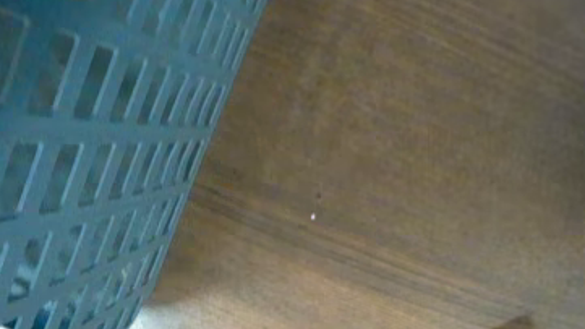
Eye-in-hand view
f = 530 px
I want to know how far the spot at pixel (542, 234) is from the camera. Answer in m. Format: JSON
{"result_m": 0.335}
Which one is more in the foreground, the spot at pixel (104, 0) or the spot at pixel (418, 115)? Format: JSON
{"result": "spot at pixel (104, 0)"}
Next: the spot at pixel (266, 320) or the spot at pixel (567, 305), which is closer to the camera? Format: JSON
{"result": "spot at pixel (567, 305)"}
How far does the camera sit from the spot at pixel (368, 295) in m? Format: JSON
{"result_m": 0.364}
I'm checking: the spot at pixel (333, 180) further than 0.21 m from the camera? Format: JSON
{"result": true}
How far are the spot at pixel (542, 234) and the spot at pixel (567, 305) from each other in m? Format: JSON
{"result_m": 0.053}
Distance between the spot at pixel (333, 180) and the spot at pixel (418, 115) please
Answer in m. Format: JSON
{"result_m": 0.074}
